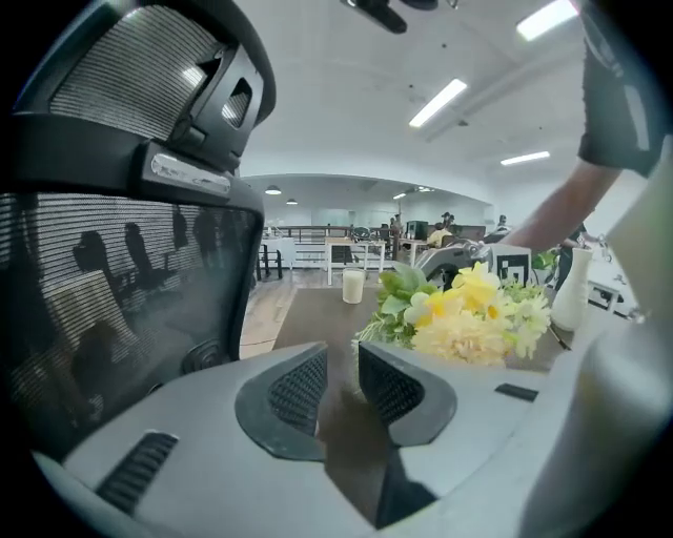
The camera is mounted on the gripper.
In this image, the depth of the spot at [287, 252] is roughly 2.63 m.
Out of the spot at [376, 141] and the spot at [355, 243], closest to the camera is the spot at [355, 243].
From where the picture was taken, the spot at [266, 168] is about 2.86 m away.
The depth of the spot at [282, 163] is 2.87 m.
